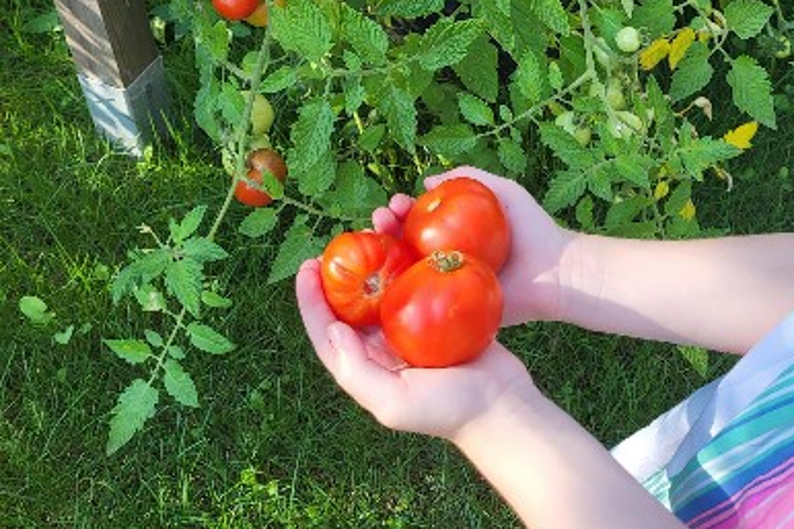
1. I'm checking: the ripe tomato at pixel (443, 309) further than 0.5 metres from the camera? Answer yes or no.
Yes.
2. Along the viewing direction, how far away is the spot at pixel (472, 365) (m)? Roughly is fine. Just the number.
1.12
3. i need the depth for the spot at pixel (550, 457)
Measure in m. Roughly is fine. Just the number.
1.05
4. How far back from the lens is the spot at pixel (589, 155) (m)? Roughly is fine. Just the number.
1.32
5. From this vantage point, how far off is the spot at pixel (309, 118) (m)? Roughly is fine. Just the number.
1.23
